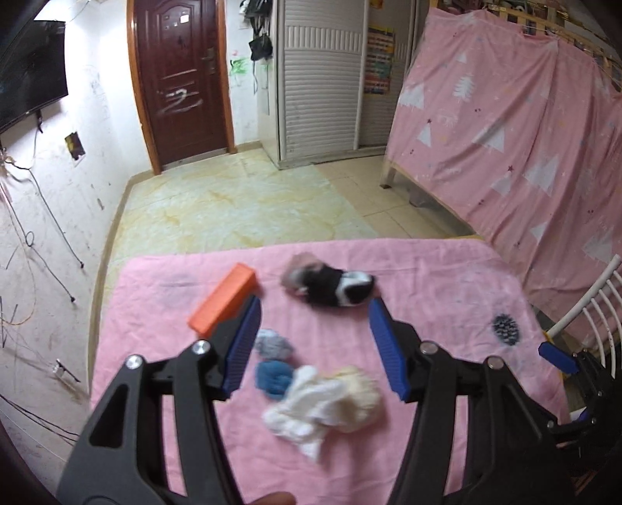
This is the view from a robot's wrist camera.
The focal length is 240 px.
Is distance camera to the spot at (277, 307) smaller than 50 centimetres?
yes

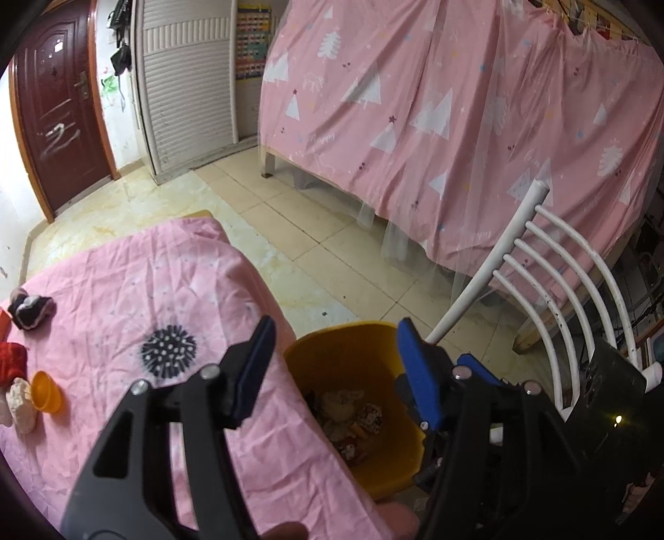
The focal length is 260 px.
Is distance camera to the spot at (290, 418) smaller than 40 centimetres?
yes

